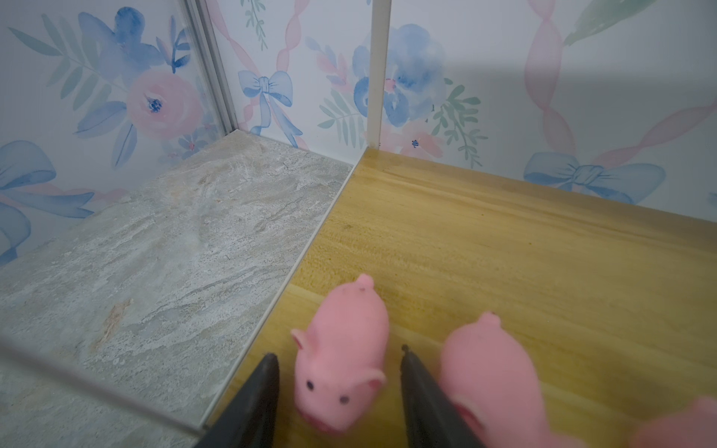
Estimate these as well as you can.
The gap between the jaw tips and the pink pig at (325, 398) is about 2.1 cm.
